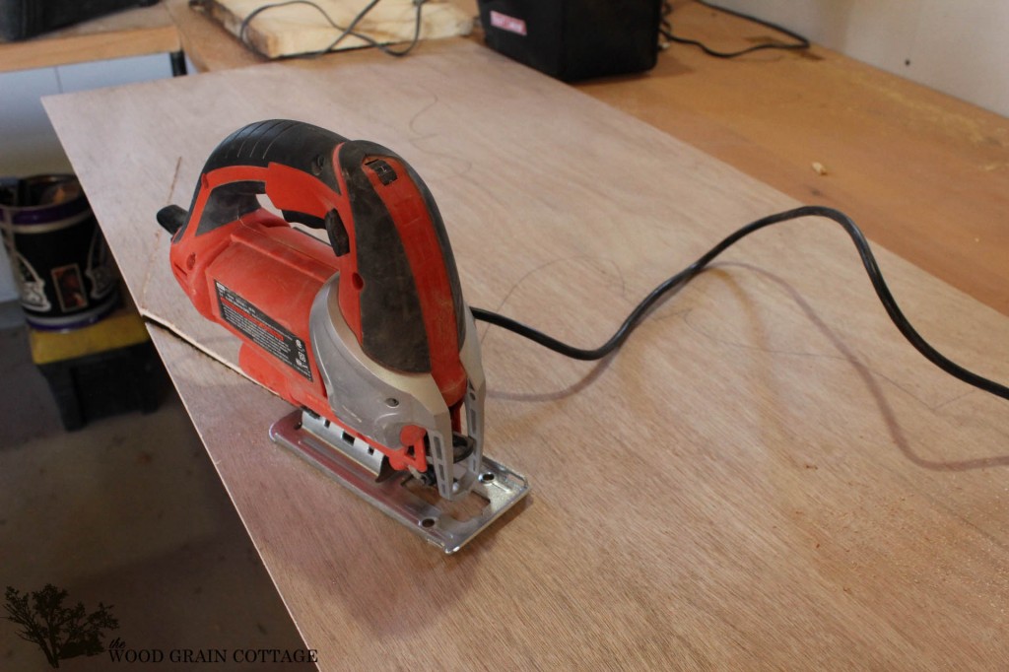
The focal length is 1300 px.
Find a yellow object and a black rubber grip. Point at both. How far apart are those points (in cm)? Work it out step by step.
Yellow object: at (89, 338), depth: about 143.5 cm
Black rubber grip: at (390, 265), depth: about 56.5 cm
Difference across the image: about 41.0 cm
Depth difference = 143.5 - 56.5 = 87.0 cm
Straight-line distance = sqrt(difference across the image^2 + depth difference^2) = sqrt(41.0^2 + 87.0^2) = 96.2 cm
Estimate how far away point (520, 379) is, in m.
0.721
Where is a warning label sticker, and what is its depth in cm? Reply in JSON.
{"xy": [262, 330], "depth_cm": 64.1}
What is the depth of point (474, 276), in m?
0.806
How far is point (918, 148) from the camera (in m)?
0.995
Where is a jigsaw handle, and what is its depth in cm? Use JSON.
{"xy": [355, 226], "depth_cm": 56.8}
